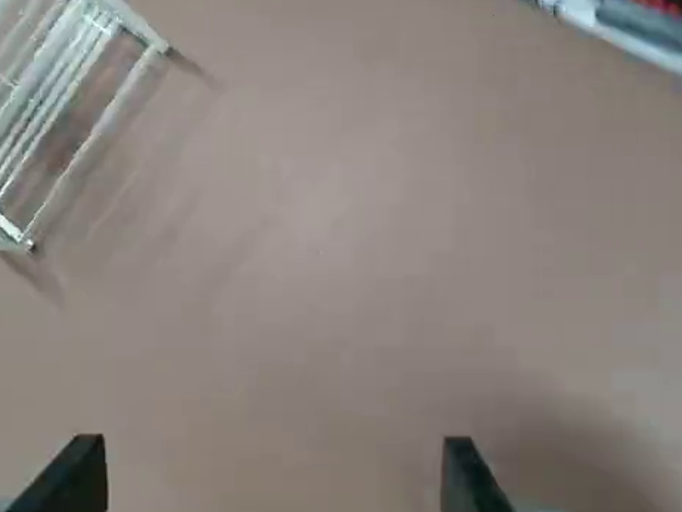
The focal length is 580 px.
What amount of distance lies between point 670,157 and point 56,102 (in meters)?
0.705

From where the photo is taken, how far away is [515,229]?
0.605 m

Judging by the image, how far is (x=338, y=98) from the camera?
65.1cm

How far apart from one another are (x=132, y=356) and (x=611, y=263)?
21.06 inches

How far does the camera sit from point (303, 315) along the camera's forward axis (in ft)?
2.079

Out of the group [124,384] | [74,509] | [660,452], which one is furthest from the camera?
[124,384]

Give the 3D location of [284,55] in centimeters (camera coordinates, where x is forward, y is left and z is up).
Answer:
(66.7, 6.7, 23.5)

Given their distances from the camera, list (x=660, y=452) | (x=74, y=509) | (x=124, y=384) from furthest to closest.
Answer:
1. (x=124, y=384)
2. (x=660, y=452)
3. (x=74, y=509)

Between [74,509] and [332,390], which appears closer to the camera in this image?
[74,509]

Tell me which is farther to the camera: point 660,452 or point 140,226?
point 140,226

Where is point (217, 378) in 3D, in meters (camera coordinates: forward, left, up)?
(0.643, 0.140, -0.139)

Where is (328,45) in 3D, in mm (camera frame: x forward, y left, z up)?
(659, 15, 243)

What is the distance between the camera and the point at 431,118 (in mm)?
631

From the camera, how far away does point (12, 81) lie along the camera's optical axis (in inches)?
28.23

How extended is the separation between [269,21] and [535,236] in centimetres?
39.1

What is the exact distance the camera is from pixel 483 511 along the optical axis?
0.107 m

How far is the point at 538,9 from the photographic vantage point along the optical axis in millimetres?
624

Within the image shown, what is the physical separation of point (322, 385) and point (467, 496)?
0.520 metres

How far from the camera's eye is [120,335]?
0.669 metres

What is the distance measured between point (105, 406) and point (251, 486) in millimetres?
200

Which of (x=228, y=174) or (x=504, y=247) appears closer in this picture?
(x=504, y=247)

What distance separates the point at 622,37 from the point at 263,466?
0.594m

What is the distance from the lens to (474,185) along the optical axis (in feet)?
2.023
